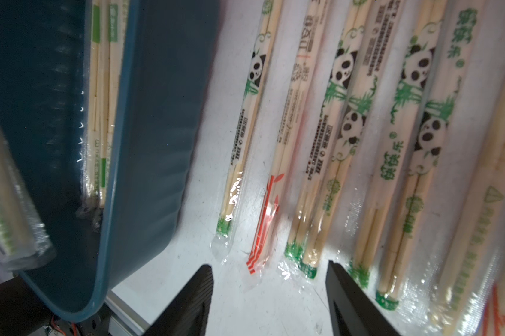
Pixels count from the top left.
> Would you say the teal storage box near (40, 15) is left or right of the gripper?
Looks like left.
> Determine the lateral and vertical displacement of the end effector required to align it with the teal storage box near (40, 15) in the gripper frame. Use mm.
It's 201 mm left and 115 mm up.
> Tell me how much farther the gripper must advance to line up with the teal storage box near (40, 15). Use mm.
Close to 141 mm.
